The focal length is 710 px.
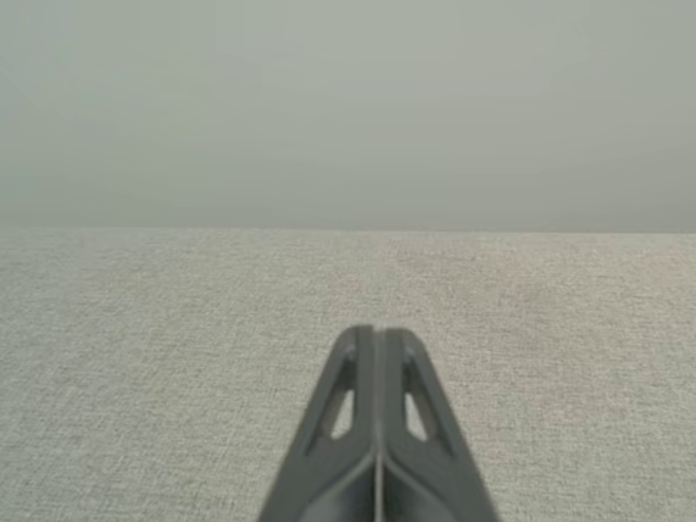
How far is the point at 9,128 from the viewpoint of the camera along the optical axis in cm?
77.5

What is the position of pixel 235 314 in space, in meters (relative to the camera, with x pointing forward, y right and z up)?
(0.383, -0.061, -0.029)

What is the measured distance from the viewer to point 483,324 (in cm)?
36.3

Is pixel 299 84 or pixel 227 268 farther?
pixel 299 84

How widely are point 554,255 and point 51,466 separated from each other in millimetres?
303

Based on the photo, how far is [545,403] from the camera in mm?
305

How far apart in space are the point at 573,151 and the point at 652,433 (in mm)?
394

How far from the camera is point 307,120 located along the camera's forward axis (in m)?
0.681

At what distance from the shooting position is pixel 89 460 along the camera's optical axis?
0.292 meters

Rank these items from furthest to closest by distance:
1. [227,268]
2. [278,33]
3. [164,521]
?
[278,33], [227,268], [164,521]

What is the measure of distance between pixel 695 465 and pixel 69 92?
0.673m

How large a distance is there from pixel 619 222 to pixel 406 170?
204 mm

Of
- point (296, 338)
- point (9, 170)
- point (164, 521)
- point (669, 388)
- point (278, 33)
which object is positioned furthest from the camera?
point (9, 170)

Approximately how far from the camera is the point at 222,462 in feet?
0.942

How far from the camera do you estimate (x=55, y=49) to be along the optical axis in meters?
0.710

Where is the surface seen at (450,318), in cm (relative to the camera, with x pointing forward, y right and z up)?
(36.9, 5.4, -3.0)

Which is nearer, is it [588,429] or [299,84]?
[588,429]

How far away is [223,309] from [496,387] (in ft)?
0.508

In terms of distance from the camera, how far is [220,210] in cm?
76.2

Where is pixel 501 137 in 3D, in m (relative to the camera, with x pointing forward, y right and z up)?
(0.644, 0.139, 0.112)

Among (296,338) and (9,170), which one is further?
(9,170)

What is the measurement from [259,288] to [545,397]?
17.7cm

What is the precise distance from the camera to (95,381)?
1.106ft
